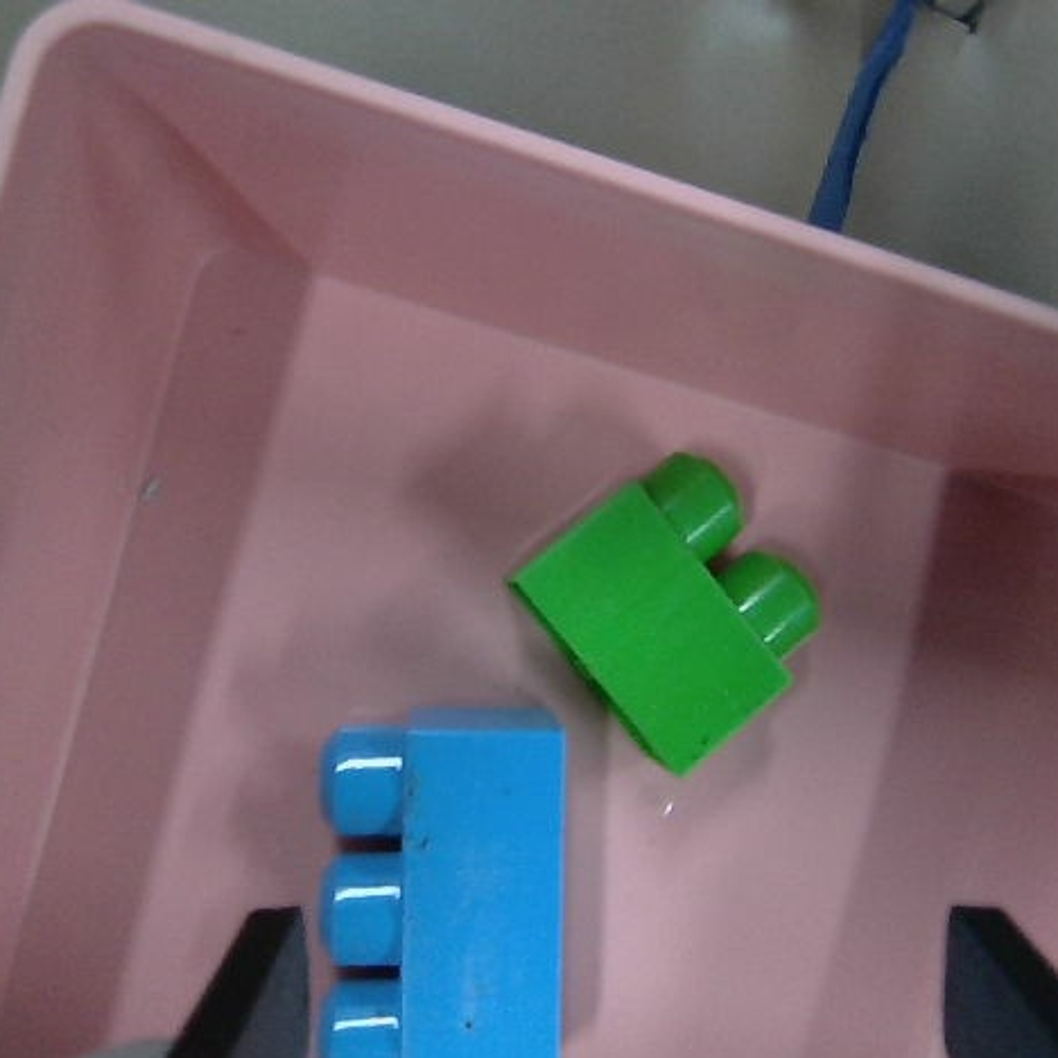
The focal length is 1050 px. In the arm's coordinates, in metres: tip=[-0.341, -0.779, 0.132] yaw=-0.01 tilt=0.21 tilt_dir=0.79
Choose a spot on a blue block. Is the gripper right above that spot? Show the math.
Blue block: pixel (453, 905)
Where the gripper would land: (553, 805)
Gap right in the image ≈ -0.024 m
Gap up in the image ≈ -0.022 m
Image right, in the arm's axes = (cos(yaw), sin(yaw)) = (cos(-0.01), sin(-0.01)) = (1.000, -0.010)
Image up, in the arm's axes = (-sin(yaw), cos(yaw)) = (0.010, 1.000)
Move = gap right × image right + gap up × image up = -0.024 × (1.000, -0.010) + (-0.022) × (0.010, 1.000) = (-0.024, -0.022) m
Goal = tip + move = (-0.341, -0.779) + (-0.024, -0.022) = (-0.365, -0.801) m
Length of the move = √((-0.024)² + (-0.022)²) = 0.033 m
Lined up (within 0.02 m)? 0.033 ≥ 0.02, so no
